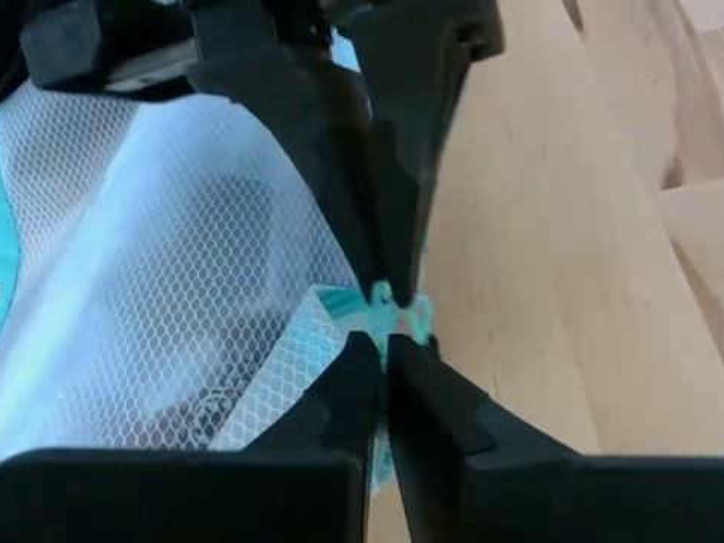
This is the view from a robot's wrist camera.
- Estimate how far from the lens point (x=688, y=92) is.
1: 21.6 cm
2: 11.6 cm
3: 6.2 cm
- 1
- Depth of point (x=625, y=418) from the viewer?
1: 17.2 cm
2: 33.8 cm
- 1
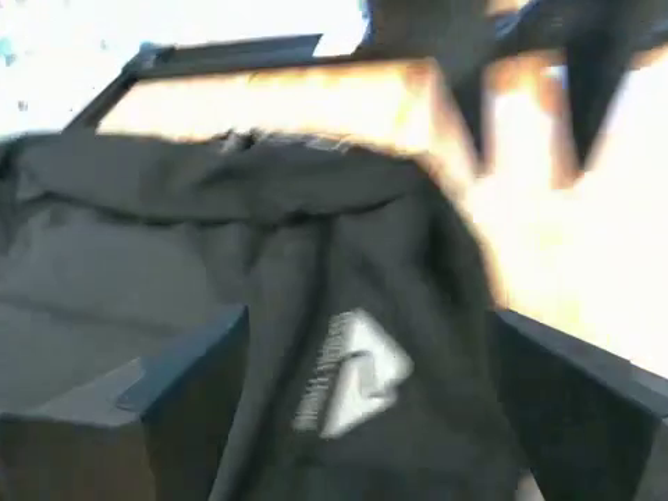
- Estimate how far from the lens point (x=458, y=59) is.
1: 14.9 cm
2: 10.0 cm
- 1
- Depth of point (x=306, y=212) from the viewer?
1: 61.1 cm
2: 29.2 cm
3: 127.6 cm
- 2
